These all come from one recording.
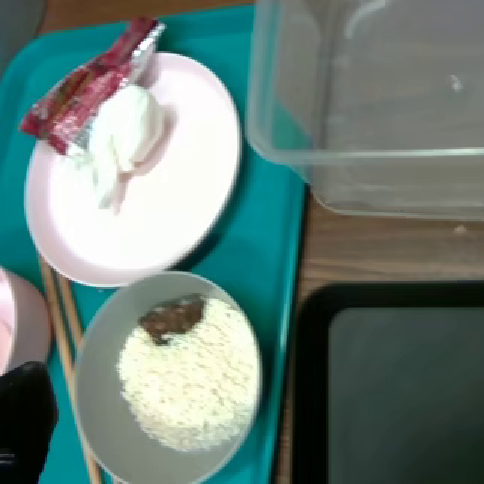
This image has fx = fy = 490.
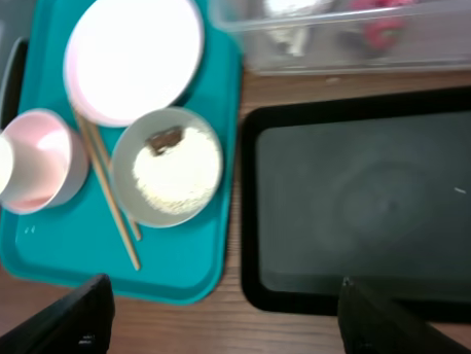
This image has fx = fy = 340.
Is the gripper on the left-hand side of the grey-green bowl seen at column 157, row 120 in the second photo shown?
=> No.
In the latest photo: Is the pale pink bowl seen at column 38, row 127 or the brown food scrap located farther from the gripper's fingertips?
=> The pale pink bowl.
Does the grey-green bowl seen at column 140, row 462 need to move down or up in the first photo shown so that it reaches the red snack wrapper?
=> Up.
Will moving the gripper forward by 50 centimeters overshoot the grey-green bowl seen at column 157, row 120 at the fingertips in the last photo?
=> Yes.
